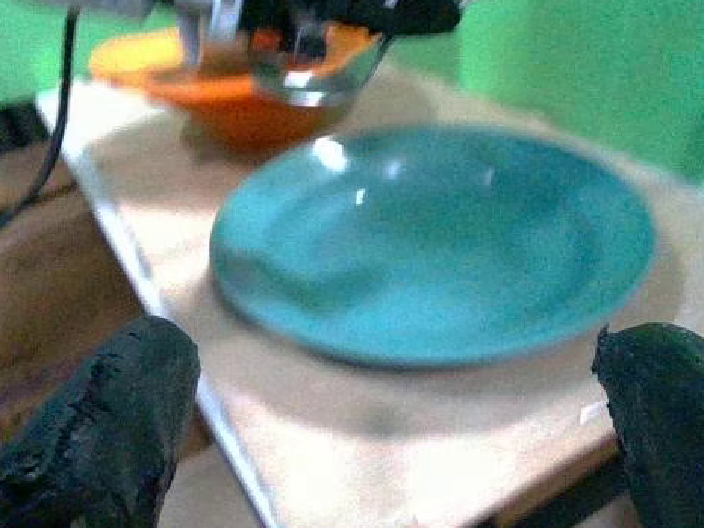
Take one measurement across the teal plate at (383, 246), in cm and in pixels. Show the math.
True size ~ 21.7 cm
Opposite edges: (211, 246), (653, 246)
Apparent size = 653 - 211 = 442 px
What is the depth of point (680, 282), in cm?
31.0
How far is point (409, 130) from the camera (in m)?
0.41
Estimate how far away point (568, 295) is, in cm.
28.4
